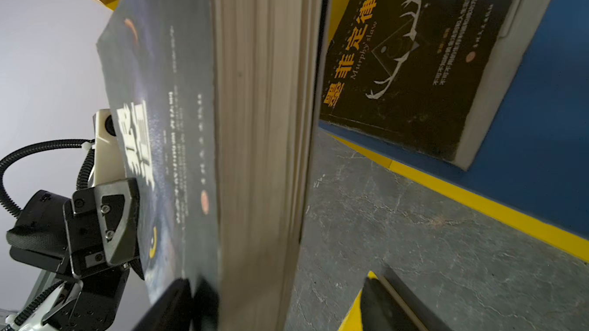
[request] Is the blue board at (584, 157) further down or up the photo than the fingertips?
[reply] up
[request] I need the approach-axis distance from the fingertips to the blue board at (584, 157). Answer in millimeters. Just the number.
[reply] 46
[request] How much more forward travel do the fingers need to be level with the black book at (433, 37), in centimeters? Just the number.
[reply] 15.2
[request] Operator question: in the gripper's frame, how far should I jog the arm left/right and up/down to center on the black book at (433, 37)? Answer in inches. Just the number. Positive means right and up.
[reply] (4.5, 1.8)
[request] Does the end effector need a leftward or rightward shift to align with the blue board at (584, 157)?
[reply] right
